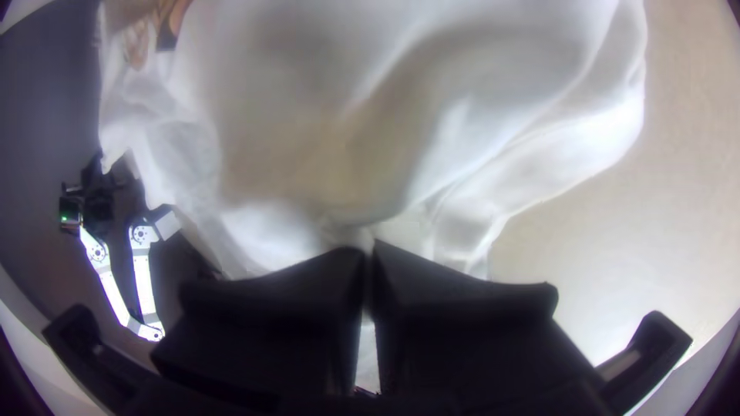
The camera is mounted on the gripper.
Tell me how far into the scene the spot at pixel (542, 253) sits, measured from the camera. Give it in mm. Return JSON. Answer: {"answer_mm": 117}
Tell me how far into the scene the spot at pixel (156, 233) sits, measured from the camera. Give it in mm. Return JSON. Answer: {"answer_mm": 434}
Tell me how far into the scene the spot at pixel (563, 283) sits, measured from the camera. Give it in mm. Return JSON. Answer: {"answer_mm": 118}
Tell me how far into the scene the spot at pixel (566, 313) sits, measured from the camera. Give it in mm. Return JSON. Answer: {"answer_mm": 126}
Tell me how far into the scene the spot at pixel (582, 236) sits, measured from the camera. Give it in mm. Return JSON. Answer: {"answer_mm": 100}
